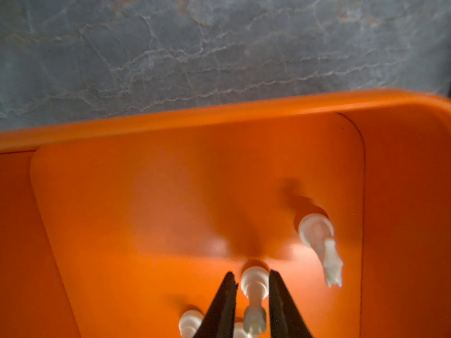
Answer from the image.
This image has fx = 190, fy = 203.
> Does the orange tray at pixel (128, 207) lie left or right of the jaws?
Left.
> How far forward is the orange tray, measured from the fingertips along where the gripper points?
Approximately 27 millimetres.
> In the gripper's frame of reference, is the orange tray up or down from the jaws' axis, and how much?
23 millimetres up.
